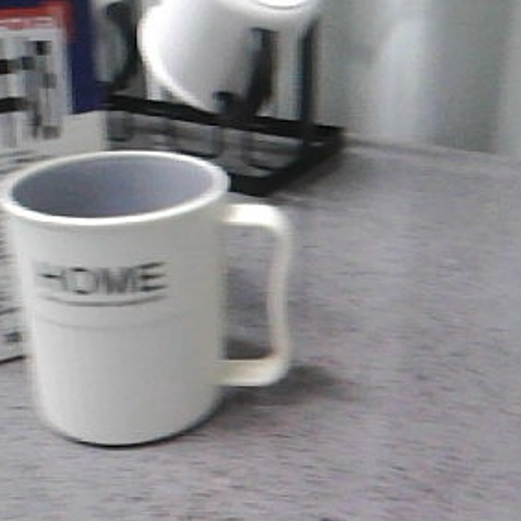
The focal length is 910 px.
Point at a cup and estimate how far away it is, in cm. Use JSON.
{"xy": [115, 231], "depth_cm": 30.5}
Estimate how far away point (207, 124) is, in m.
0.738
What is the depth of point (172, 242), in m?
0.316
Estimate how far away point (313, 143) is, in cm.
65.8
